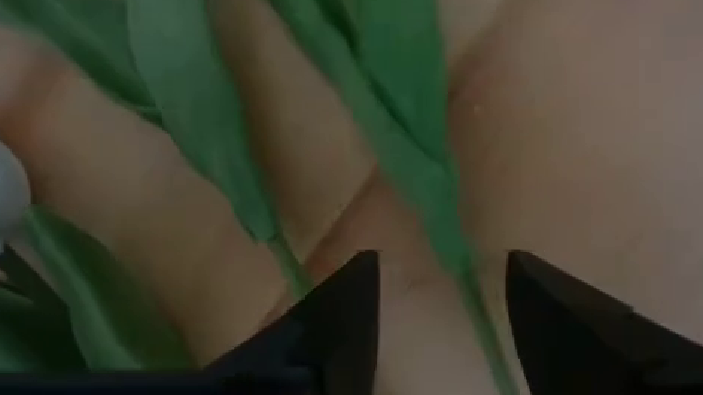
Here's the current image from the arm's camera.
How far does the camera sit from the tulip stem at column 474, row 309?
Estimated at 12 centimeters.
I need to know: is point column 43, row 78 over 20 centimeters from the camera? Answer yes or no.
no
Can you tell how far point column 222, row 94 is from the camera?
11 centimeters, roughly.
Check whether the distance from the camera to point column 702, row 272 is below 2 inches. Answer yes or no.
no
